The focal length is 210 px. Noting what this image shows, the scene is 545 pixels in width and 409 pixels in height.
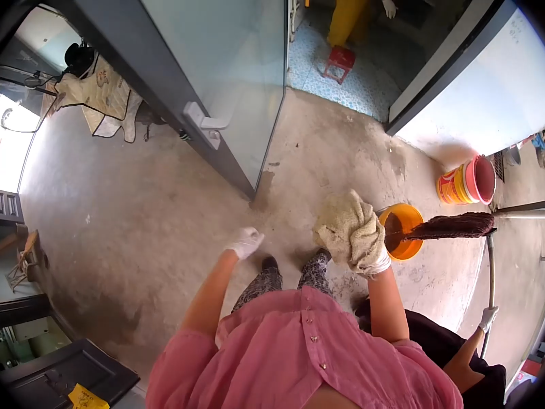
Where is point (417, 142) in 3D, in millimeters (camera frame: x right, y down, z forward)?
(1165, -499, 1335)

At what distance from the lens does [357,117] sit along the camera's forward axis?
1.45m

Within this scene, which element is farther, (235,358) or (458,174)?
(458,174)

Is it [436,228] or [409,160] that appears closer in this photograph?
[436,228]

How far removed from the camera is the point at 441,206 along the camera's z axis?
4.486 ft

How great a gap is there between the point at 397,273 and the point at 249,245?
4.469 ft

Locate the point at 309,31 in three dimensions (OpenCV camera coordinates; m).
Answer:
(0.390, -1.742, 1.558)

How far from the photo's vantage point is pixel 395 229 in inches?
46.72

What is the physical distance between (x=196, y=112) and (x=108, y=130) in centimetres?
96.7

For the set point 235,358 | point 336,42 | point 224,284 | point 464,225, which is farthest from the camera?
point 336,42

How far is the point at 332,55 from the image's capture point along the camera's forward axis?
125.5cm

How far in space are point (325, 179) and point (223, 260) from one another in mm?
1078

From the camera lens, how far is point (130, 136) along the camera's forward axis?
1.16 m

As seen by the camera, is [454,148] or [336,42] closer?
[454,148]

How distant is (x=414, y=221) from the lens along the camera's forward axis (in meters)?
1.03

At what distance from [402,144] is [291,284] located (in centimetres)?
138.3

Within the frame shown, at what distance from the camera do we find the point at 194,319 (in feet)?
1.08

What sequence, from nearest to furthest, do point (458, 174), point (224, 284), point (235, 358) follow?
1. point (235, 358)
2. point (224, 284)
3. point (458, 174)

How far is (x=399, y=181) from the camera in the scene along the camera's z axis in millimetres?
1377

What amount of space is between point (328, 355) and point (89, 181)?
2107mm

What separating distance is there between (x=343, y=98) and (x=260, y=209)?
3.614ft

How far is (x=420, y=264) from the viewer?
1.28 m

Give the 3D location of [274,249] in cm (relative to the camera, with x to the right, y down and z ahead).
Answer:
(1.3, 28.4, 130.3)
